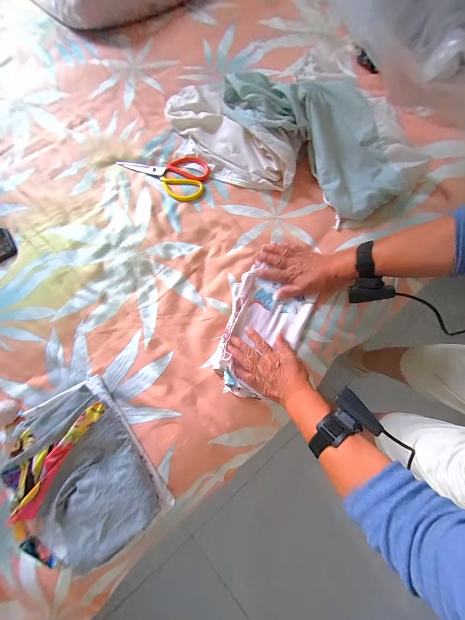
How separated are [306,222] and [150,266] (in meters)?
0.355

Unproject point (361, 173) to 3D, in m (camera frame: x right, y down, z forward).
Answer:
(0.274, -0.290, 0.502)

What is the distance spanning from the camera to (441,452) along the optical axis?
1.443 feet

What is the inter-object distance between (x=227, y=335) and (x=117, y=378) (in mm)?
226

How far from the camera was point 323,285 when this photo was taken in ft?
1.517

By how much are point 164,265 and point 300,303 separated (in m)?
0.300

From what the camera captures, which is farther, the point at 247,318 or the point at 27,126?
the point at 27,126

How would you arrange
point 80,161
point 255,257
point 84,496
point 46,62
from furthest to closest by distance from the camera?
point 46,62, point 80,161, point 255,257, point 84,496

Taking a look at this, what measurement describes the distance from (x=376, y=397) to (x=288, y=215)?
1.996 ft

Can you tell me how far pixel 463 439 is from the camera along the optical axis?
43.1 cm

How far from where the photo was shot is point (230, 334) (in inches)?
18.29

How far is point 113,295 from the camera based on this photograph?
0.489 metres

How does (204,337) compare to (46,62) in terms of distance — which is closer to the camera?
(204,337)

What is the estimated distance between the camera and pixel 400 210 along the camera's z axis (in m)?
0.511

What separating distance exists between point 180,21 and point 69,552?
4.039ft

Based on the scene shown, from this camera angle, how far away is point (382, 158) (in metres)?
0.504

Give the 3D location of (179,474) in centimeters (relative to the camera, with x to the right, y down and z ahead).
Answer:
(-9.2, 28.7, 41.2)

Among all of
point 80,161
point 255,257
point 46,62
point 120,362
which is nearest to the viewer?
point 120,362

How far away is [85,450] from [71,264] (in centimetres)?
36.0

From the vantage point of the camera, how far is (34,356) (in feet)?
1.525

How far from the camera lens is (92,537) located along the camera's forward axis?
0.342m

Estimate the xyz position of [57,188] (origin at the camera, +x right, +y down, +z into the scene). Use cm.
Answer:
(-41.3, -28.7, 55.6)

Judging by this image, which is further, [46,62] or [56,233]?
[46,62]
